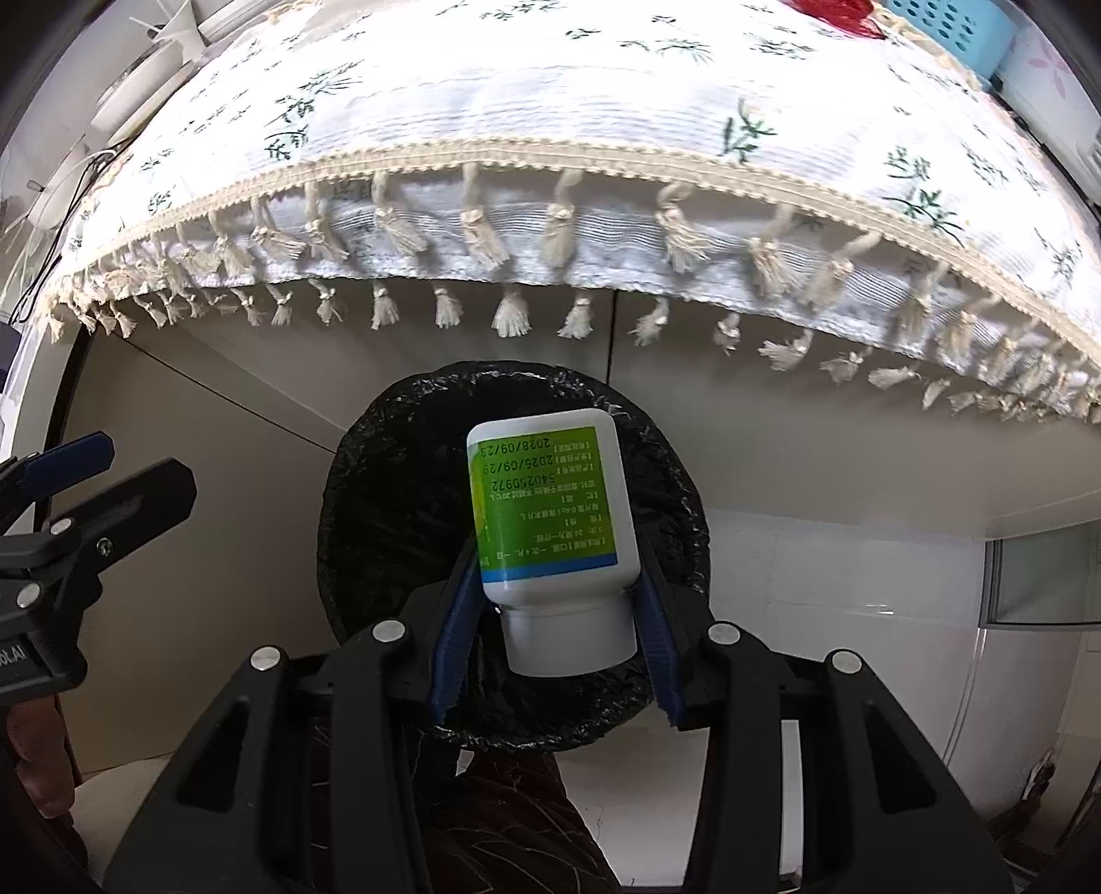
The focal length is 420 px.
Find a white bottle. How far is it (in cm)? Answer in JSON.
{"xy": [548, 485], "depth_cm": 10.2}
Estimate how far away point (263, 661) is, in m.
0.06
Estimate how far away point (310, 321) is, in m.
0.28
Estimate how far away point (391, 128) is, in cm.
9.2
